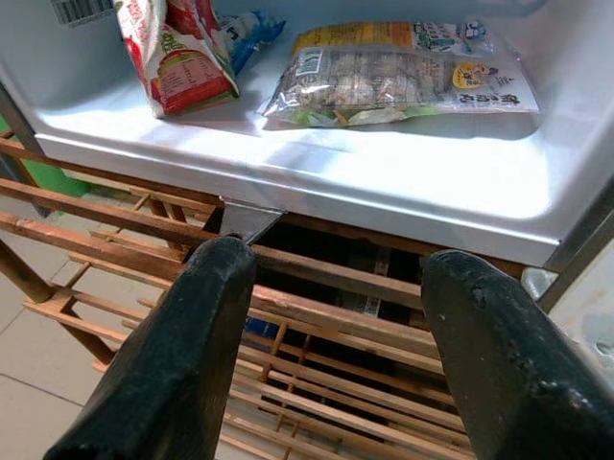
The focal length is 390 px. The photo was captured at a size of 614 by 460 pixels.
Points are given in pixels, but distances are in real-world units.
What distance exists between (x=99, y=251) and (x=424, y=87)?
9.58 inches

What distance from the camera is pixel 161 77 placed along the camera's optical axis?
26.0cm

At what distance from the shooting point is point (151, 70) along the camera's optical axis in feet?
0.824

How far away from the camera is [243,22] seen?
0.335 metres

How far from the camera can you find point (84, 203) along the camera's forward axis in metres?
0.288

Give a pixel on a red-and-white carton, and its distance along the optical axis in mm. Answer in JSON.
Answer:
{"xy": [177, 53], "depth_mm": 254}

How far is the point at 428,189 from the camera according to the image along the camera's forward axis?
0.226 metres

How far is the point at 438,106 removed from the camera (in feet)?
0.796

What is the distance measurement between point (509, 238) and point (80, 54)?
33.8 cm

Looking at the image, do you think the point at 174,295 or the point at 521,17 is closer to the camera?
the point at 174,295

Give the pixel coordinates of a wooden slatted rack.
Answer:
(317, 327)

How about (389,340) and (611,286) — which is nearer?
(611,286)

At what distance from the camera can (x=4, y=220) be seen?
11.24 inches

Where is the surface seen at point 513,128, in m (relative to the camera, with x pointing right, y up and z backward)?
(0.131, 0.062, -0.243)

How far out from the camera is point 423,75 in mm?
262

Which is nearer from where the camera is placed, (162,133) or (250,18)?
(162,133)

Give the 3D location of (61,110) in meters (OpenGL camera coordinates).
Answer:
(-0.190, 0.090, -0.299)

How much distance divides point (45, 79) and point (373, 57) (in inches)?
9.55

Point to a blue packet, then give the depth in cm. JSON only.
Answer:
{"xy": [251, 27], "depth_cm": 33.5}

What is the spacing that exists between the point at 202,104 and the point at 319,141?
0.098 m
